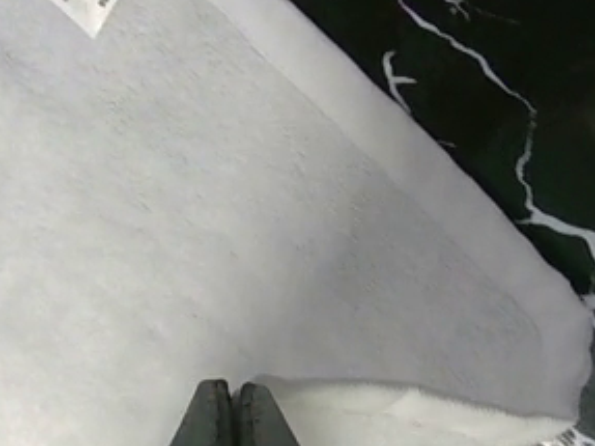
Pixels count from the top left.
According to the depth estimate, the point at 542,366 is 21.7 centimetres from the camera.
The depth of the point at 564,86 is 18.3 centimetres.
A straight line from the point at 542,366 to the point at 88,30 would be 16.4 centimetres long.
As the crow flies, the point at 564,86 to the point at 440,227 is 4.9 centimetres.
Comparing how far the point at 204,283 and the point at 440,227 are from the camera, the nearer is the point at 440,227.
